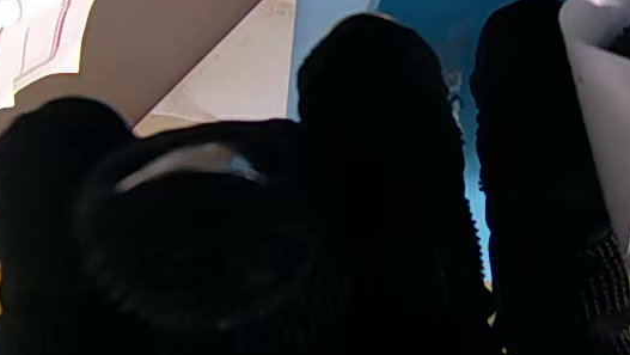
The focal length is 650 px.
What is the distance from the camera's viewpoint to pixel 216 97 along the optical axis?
51.7 centimetres

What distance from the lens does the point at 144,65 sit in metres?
0.461

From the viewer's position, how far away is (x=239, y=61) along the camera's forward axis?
52.9 centimetres

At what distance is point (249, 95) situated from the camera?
0.516 metres

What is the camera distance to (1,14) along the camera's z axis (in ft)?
0.719

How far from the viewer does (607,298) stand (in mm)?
78

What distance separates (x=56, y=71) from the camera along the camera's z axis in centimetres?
35.1
